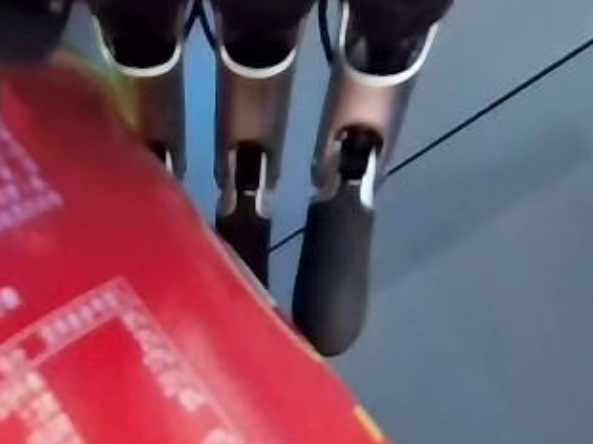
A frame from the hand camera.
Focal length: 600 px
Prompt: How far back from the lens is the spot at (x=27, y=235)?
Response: 7.5 centimetres

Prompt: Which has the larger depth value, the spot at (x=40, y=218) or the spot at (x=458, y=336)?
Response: the spot at (x=458, y=336)

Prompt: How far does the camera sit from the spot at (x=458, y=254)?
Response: 25.6 centimetres

